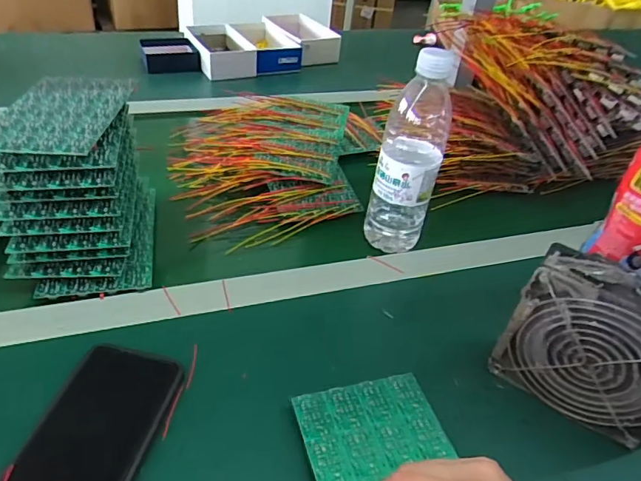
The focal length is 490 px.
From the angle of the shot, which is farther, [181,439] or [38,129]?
[38,129]

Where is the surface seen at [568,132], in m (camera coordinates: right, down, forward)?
(0.296, -0.129, 0.601)

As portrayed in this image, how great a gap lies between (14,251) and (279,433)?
28.0cm

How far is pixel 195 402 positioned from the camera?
0.378 m

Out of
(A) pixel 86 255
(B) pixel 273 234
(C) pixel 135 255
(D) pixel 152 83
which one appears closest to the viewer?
(A) pixel 86 255

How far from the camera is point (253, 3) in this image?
7.401 feet

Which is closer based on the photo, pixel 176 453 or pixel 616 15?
pixel 176 453

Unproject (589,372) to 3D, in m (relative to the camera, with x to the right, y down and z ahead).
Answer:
(0.200, 0.098, 0.375)

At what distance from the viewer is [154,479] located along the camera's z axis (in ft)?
1.072

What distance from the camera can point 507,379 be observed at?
0.419 meters

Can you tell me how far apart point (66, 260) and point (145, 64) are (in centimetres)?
57.9

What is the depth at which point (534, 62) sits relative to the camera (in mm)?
559

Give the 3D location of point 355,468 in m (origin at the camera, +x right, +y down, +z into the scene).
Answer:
(0.024, 0.156, 0.337)

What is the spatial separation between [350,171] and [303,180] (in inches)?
5.19

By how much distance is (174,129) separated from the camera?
0.712m

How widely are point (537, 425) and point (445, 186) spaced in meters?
0.355

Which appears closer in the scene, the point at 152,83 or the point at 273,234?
the point at 273,234

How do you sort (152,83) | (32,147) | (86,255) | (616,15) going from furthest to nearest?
(616,15), (152,83), (86,255), (32,147)

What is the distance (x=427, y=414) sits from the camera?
0.378 metres

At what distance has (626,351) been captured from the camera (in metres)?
0.352

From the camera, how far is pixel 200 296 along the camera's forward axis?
463mm

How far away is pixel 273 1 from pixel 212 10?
0.297 metres

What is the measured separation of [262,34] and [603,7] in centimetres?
190.0
